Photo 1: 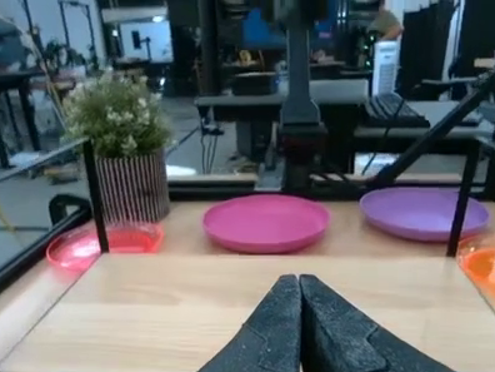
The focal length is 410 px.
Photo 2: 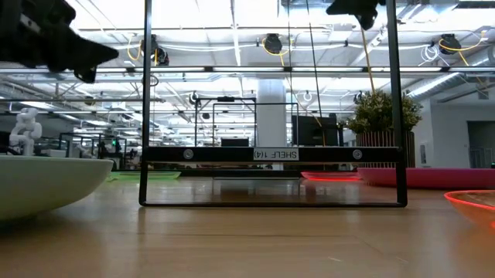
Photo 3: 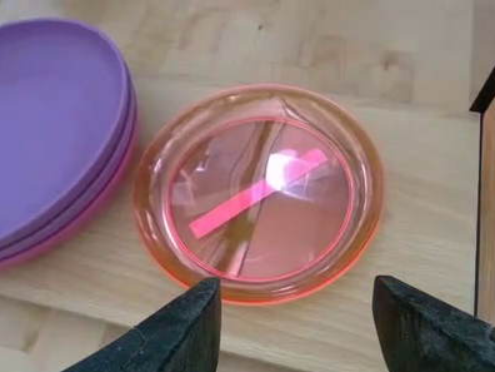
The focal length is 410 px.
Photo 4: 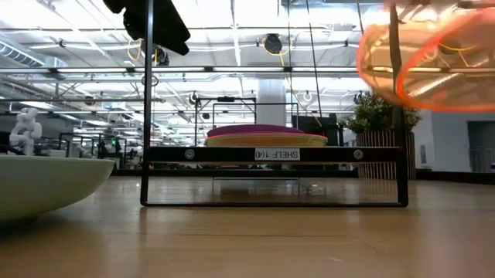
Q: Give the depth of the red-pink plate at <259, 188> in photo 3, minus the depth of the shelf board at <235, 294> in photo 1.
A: -0.121 m.
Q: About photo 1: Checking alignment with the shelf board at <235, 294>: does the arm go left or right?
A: Left.
